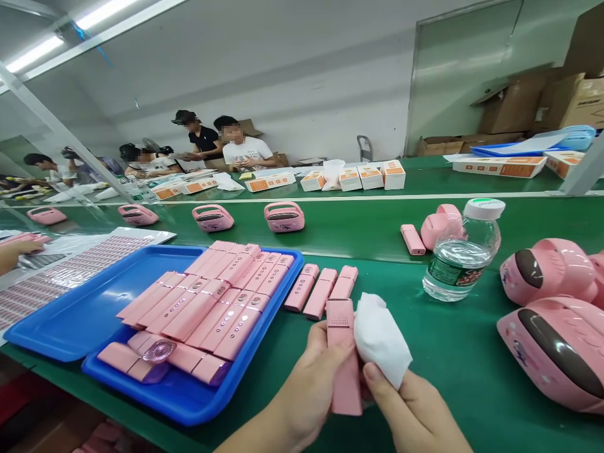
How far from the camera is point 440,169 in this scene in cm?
94.0

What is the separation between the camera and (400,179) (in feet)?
2.489

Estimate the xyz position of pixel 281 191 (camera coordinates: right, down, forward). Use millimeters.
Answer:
(-112, -260, 1111)

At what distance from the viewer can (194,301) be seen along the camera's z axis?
341mm

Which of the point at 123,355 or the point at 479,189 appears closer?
the point at 123,355

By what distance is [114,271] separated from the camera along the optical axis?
22.48 inches

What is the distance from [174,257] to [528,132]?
324.6cm

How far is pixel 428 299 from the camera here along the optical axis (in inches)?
12.83

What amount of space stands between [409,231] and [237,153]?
1786 mm

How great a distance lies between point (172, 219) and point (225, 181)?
484 millimetres

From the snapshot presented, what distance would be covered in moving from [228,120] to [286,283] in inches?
71.94

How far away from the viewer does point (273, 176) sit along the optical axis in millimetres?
1083

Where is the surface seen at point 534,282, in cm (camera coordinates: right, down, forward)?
(32.2, 10.2, 25.7)

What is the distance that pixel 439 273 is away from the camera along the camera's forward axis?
11.11 inches

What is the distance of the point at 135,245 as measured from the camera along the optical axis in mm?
695

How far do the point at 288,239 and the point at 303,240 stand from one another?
0.169 ft

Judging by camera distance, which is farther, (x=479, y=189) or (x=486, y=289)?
(x=479, y=189)

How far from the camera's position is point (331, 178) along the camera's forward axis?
0.939 meters

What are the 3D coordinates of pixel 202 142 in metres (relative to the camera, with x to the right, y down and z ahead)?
(-1.085, -1.210, 2.207)

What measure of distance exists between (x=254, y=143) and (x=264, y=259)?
175.2 cm
